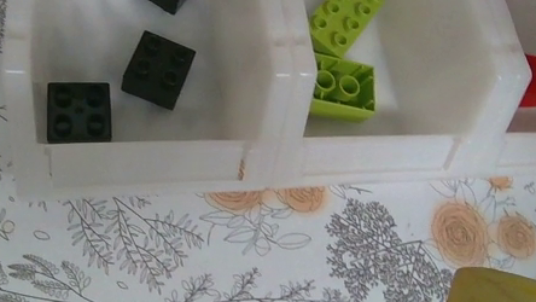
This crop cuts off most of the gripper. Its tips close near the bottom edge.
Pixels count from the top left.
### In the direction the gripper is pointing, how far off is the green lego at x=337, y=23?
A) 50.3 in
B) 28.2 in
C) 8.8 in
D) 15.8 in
C)

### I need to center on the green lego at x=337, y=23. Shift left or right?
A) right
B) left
A)

